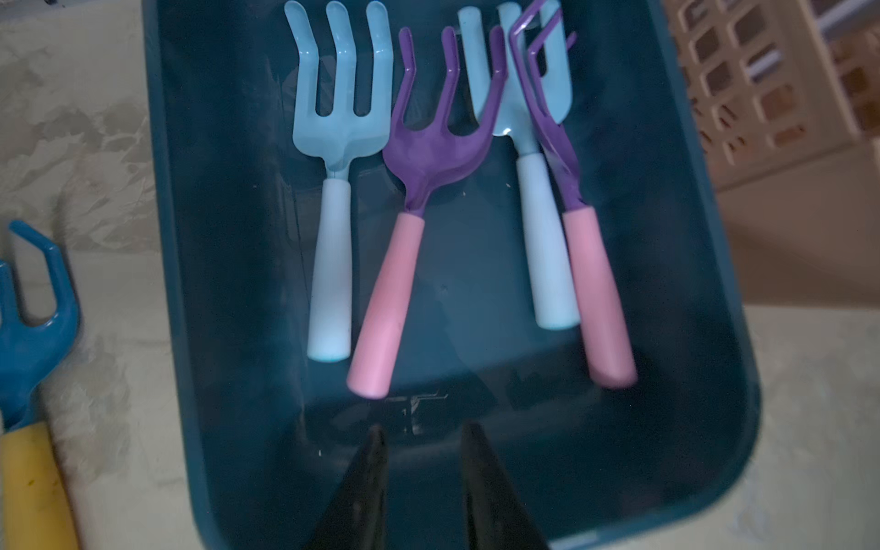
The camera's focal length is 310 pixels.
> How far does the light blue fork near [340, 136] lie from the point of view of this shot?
The camera is 7.3 in from the light blue fork near [340, 136].
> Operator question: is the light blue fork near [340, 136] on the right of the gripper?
no
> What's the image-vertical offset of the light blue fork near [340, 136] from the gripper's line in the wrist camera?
Move 2.8 in up.
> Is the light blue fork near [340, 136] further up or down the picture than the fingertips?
The light blue fork near [340, 136] is further up in the picture.
